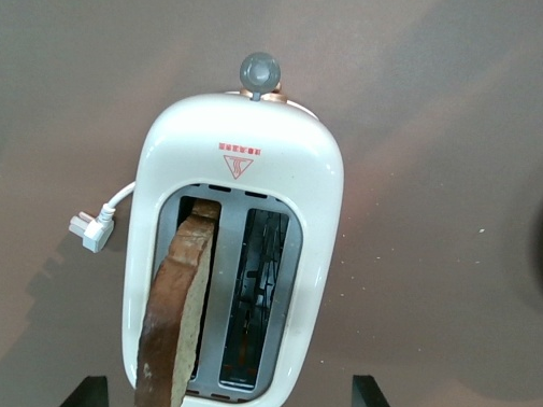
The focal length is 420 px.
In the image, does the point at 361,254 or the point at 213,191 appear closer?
the point at 213,191

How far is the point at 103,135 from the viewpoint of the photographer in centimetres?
40.3

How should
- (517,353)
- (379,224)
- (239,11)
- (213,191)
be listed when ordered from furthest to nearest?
(517,353)
(379,224)
(239,11)
(213,191)

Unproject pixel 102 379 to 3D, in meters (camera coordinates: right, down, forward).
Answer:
(-0.062, 0.065, 0.147)

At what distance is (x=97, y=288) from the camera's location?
0.441m

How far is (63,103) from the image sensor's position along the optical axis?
397mm

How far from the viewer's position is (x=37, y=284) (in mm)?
442

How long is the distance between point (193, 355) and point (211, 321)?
27 mm

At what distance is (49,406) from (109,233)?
248 millimetres

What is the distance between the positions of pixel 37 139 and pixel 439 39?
1.275ft

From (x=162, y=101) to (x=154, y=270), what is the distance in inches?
7.69

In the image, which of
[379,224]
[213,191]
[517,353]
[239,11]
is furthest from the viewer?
[517,353]

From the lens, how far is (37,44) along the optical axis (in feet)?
1.265

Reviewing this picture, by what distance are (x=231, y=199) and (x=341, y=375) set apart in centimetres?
30.5

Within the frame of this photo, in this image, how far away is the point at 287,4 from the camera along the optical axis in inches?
14.76

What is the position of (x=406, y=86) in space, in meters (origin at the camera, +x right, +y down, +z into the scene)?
(0.123, -0.106, 0.389)

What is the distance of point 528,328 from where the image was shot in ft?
1.451

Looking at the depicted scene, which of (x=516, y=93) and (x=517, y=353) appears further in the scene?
(x=517, y=353)

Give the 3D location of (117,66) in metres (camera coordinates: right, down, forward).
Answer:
(-0.143, -0.127, 0.389)

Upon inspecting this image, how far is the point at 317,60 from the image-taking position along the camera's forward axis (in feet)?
1.263

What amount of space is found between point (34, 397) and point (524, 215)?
1.907 feet

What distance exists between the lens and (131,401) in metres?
0.476
